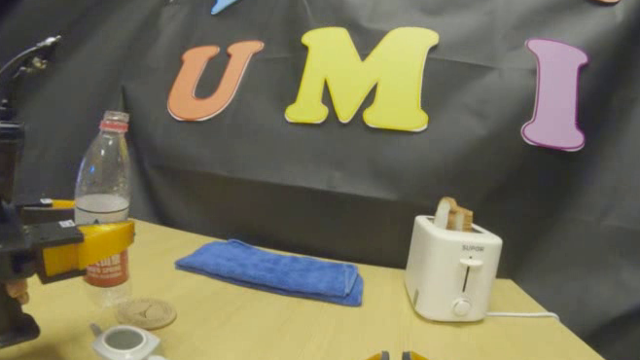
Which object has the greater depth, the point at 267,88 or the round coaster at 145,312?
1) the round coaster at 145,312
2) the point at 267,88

2)

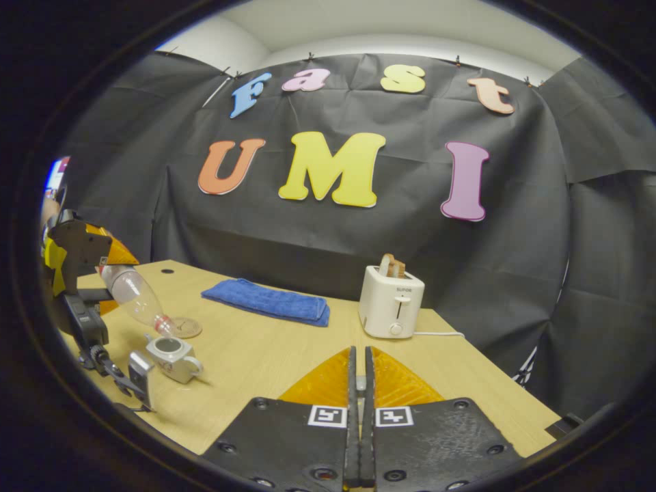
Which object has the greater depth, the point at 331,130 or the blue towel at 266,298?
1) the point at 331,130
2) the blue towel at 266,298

1)

